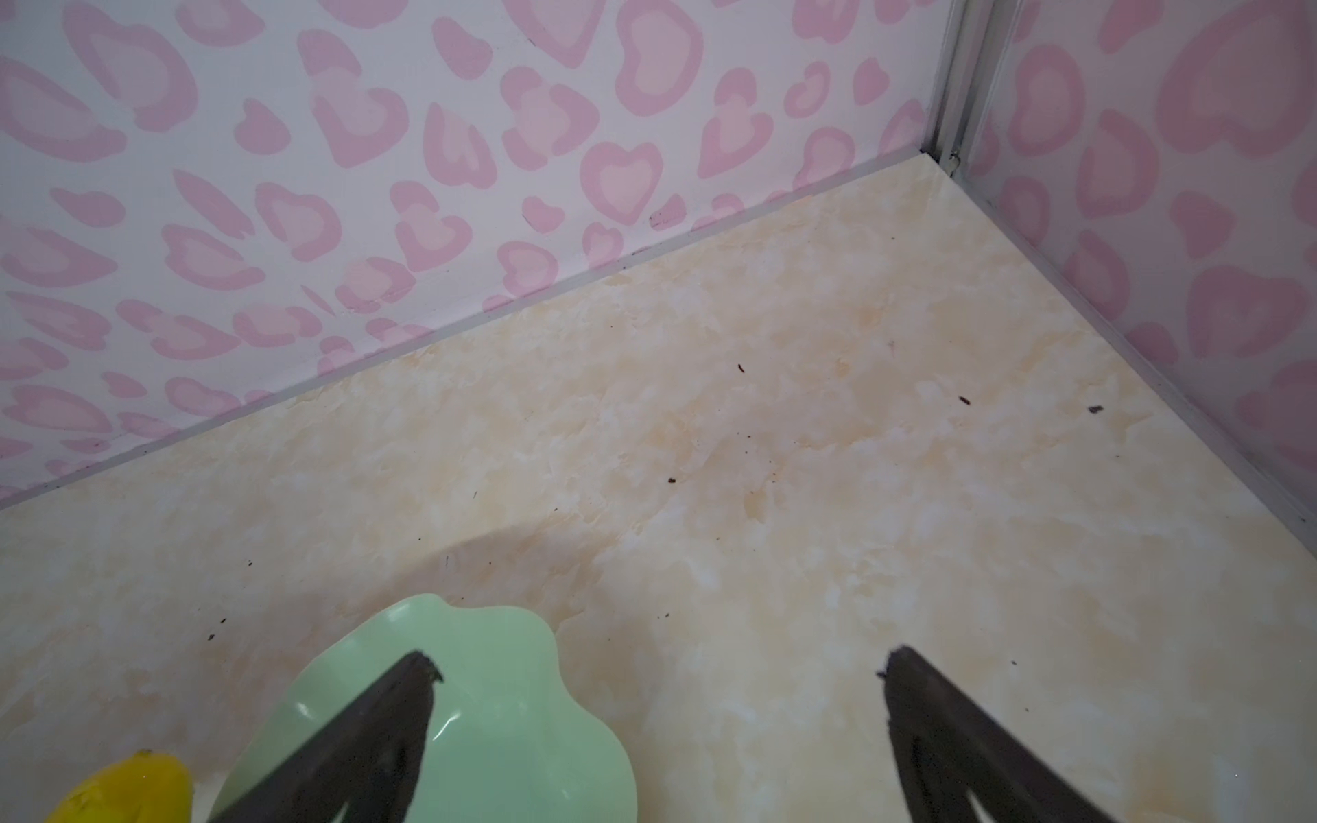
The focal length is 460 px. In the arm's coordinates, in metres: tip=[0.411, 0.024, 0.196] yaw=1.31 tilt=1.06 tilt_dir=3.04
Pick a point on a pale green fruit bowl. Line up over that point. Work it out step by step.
Pale green fruit bowl: pixel (523, 758)
Spot straight below the gripper: (744, 706)
Offset right in the image ≈ -0.123 m
Offset up in the image ≈ -0.021 m
Image right, in the arm's axes = (cos(yaw), sin(yaw)) = (cos(1.31), sin(1.31)) = (0.258, 0.966)
Image up, in the arm's axes = (-sin(yaw), cos(yaw)) = (-0.966, 0.258)
Move = offset right · image right + offset up · image up = -0.123 · (0.258, 0.966) + (-0.021) · (-0.966, 0.258) = (-0.011, -0.124) m
New position = tip + move = (0.411, 0.024) + (-0.011, -0.124) = (0.400, -0.100) m
Distance to move = √((-0.011)² + (-0.124)²) = 0.124 m
Lined up already (within 0.02 m)? 0.124 ≥ 0.02, so no
